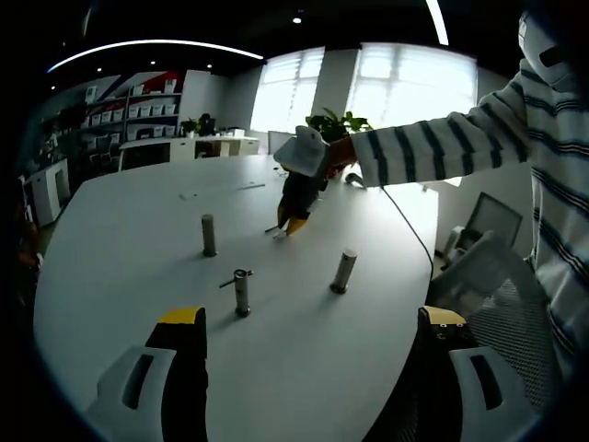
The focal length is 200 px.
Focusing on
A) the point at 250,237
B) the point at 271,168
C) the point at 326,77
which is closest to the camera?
the point at 250,237

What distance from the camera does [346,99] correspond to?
2.373 metres

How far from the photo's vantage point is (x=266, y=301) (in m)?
0.230

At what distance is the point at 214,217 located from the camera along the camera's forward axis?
0.391m

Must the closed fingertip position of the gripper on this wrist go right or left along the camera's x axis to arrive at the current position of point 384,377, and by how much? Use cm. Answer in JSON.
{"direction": "right", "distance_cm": 7.8}

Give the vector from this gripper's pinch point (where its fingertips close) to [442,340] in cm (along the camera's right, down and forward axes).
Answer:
(5.8, -0.6, -5.3)

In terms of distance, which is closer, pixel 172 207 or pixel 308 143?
pixel 308 143

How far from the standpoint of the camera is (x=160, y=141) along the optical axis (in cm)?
205.3

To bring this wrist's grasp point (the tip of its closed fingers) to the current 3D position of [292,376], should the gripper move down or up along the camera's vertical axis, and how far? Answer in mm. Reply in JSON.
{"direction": "down", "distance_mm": 86}

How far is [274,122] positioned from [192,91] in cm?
268.1

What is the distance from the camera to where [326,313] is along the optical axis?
0.755ft

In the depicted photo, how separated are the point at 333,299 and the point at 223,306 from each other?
14.6 cm

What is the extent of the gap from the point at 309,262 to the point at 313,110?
312.2cm

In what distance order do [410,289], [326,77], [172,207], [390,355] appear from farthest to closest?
[326,77] → [172,207] → [410,289] → [390,355]

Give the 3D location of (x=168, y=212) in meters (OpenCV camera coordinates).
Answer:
(-0.323, -0.031, 0.367)

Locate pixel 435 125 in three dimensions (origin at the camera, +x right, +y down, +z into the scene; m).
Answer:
(0.214, -0.168, 0.246)

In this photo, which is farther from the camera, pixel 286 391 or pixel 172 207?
pixel 172 207

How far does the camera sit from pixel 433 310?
90 millimetres

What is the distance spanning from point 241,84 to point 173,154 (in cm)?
308.2

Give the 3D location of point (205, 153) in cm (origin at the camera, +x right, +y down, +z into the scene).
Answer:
(-202.7, -142.6, 328.0)

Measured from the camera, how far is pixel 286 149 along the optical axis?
27.8cm

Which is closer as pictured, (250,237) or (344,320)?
(344,320)

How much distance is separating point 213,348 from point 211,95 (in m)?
5.823

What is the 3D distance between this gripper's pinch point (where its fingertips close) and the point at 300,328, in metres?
0.107

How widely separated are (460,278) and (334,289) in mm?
225

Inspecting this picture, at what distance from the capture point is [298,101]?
9.925 ft

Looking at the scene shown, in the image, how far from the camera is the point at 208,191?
522 millimetres
